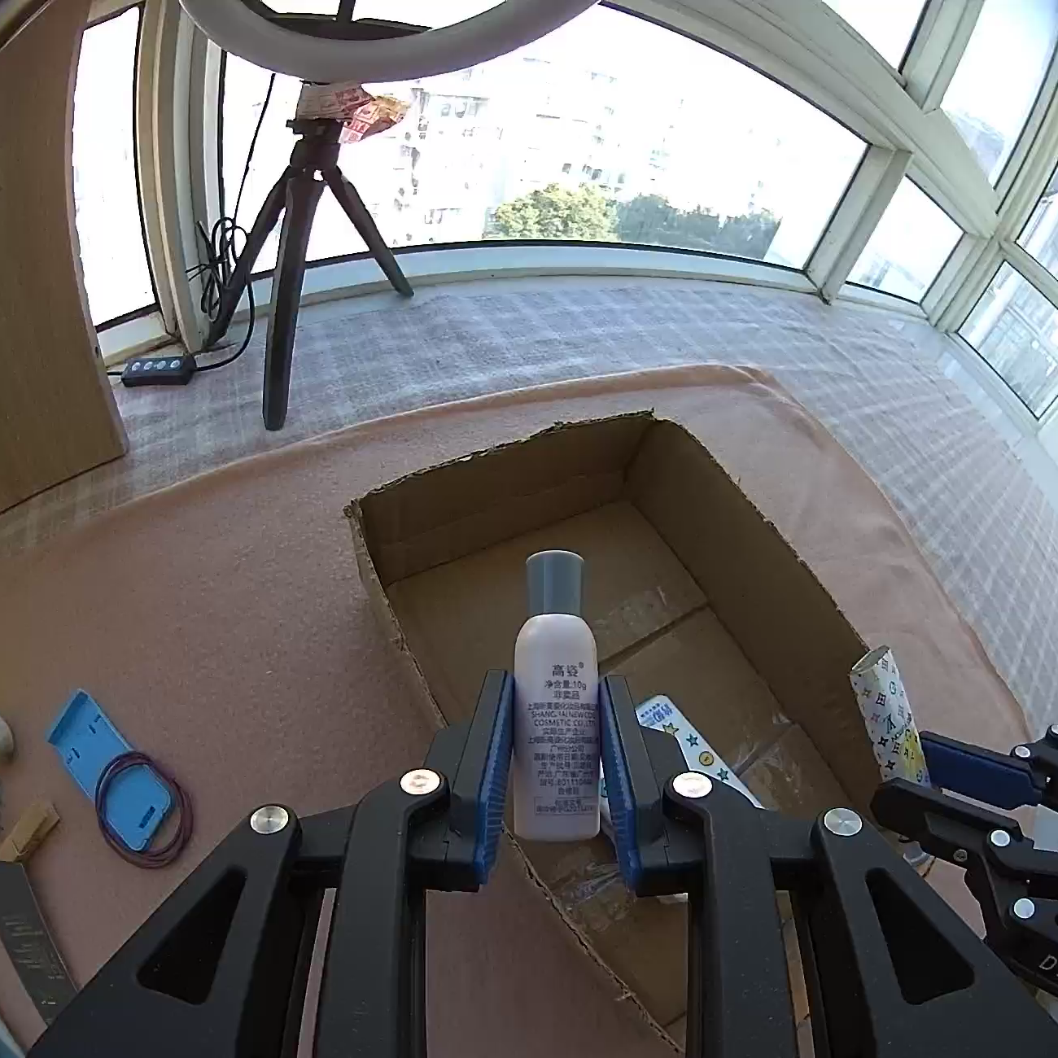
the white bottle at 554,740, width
1.9 cm
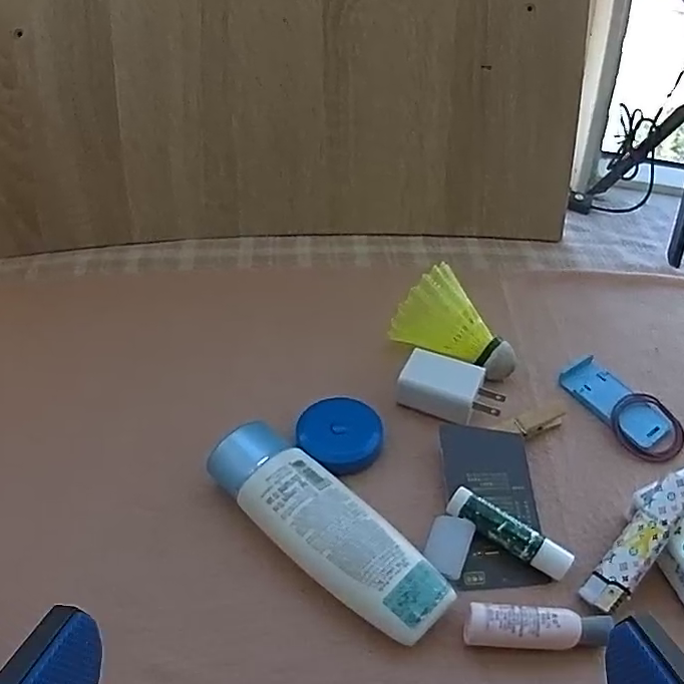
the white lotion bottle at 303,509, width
4.4 cm
